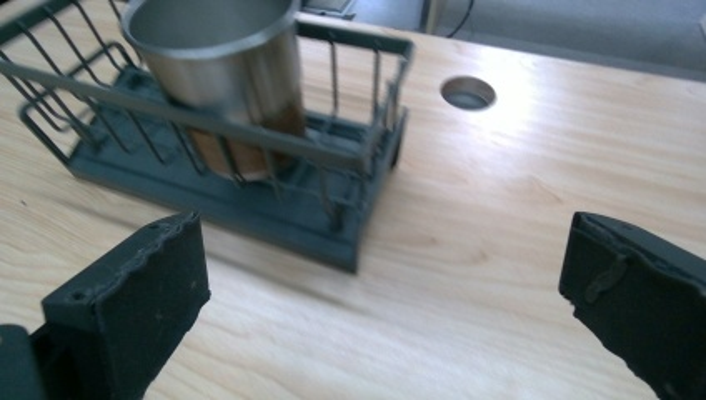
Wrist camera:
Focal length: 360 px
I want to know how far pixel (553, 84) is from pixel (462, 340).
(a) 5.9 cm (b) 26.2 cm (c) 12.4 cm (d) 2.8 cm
(b) 26.2 cm
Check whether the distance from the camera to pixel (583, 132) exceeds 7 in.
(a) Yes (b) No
(a) Yes
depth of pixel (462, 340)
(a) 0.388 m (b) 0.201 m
(b) 0.201 m
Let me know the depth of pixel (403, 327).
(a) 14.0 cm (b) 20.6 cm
(b) 20.6 cm
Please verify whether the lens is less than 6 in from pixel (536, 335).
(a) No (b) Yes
(a) No
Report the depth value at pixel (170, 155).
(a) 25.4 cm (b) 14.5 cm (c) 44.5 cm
(a) 25.4 cm
